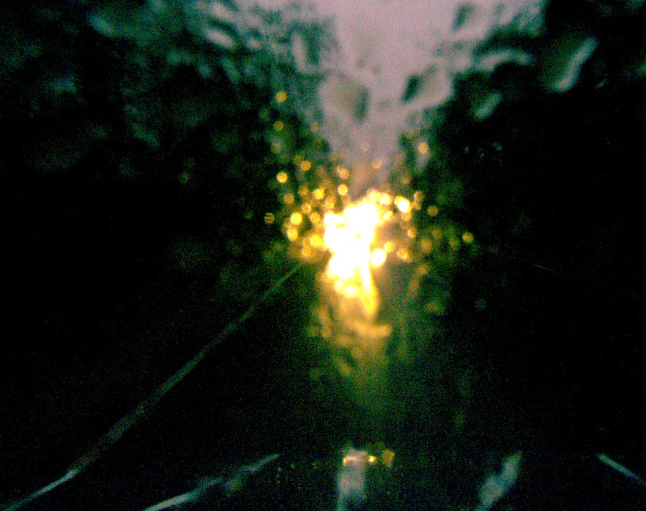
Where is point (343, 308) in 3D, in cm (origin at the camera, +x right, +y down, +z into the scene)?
(36, 89, 820)

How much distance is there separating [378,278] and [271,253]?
303cm

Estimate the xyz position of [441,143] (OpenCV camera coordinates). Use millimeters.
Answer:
(17387, -16375, 67976)

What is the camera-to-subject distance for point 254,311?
841 centimetres

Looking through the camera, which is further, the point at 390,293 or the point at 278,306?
the point at 390,293

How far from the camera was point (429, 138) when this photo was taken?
6424 centimetres

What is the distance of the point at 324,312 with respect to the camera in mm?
7876

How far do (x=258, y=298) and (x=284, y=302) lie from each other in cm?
105

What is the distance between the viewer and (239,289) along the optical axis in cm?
1121

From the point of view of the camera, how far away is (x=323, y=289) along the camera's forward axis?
10.3m

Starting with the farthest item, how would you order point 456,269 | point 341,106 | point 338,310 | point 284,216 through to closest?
1. point 284,216
2. point 341,106
3. point 456,269
4. point 338,310

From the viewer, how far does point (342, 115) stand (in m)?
35.8

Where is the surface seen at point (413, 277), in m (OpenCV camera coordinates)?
(2.17, 0.54, 11.33)

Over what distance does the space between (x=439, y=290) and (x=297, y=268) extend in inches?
215

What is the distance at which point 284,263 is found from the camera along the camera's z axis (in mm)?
16023

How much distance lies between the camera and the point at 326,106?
36.6m

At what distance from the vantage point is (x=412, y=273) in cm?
1211

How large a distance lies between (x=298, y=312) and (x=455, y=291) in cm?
322

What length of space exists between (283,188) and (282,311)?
153 feet

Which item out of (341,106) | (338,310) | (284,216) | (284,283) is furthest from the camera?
(284,216)

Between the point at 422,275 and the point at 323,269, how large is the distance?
3.25 meters

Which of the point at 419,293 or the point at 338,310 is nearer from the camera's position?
the point at 338,310

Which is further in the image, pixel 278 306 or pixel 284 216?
pixel 284 216
